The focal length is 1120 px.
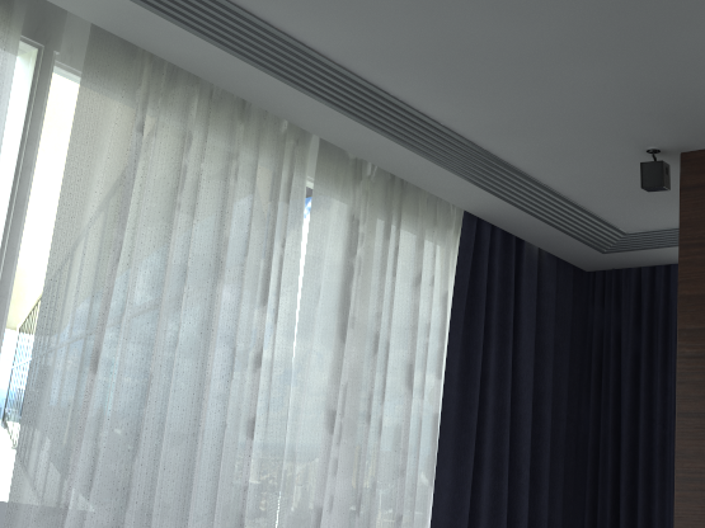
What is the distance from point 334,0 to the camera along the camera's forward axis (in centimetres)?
320

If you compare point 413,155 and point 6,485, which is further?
point 413,155

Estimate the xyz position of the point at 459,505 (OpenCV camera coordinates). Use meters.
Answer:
(0.45, 1.03, 4.82)

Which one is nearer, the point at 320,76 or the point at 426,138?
the point at 320,76

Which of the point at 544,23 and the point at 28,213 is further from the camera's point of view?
the point at 28,213

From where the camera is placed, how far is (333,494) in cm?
424

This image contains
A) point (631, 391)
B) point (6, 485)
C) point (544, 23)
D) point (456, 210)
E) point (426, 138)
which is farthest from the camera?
point (631, 391)

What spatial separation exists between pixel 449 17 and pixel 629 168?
136 cm

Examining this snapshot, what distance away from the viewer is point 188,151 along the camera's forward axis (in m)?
3.79

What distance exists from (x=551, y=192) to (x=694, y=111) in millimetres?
994

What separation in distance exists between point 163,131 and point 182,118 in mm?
80

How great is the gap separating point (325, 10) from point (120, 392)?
1.36 meters

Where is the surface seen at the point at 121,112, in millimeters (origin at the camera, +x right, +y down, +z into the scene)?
(-758, -498, 3649)

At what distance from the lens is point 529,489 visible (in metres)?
5.34

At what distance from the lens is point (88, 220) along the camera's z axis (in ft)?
11.6

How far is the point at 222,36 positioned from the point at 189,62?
0.87ft

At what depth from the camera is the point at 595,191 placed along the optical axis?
4592 mm

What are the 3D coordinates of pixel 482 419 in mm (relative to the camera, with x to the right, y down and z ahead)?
(576, 691, 5033)

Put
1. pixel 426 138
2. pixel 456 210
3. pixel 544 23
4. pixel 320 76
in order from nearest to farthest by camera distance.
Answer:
pixel 544 23, pixel 320 76, pixel 426 138, pixel 456 210

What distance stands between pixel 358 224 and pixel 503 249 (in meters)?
1.11

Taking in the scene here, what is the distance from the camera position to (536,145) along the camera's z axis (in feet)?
13.6

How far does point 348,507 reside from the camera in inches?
170

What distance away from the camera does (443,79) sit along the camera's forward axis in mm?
3661
